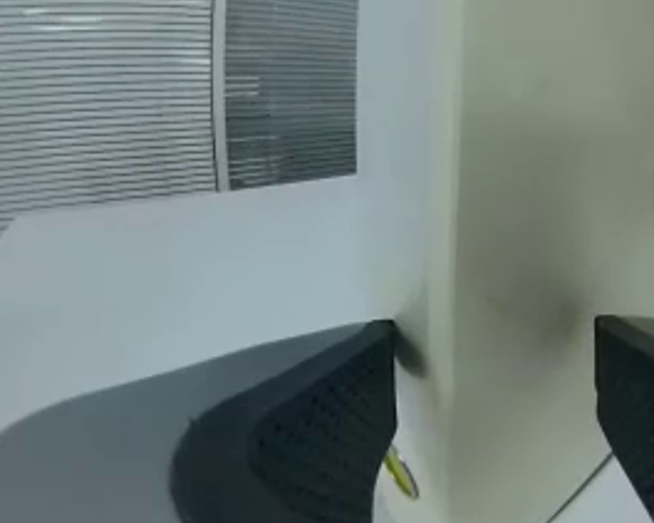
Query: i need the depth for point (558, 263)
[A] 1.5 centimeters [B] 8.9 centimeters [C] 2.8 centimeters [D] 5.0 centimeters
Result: [B] 8.9 centimeters
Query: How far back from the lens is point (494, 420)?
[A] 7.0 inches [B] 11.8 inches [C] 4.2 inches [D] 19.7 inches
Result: [C] 4.2 inches
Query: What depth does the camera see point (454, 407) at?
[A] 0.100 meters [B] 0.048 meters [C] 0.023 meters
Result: [A] 0.100 meters
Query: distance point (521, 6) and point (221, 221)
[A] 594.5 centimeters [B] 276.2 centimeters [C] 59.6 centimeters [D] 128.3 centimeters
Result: [C] 59.6 centimeters
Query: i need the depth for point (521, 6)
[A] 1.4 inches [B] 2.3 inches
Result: [B] 2.3 inches
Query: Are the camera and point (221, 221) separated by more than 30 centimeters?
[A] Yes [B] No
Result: [A] Yes
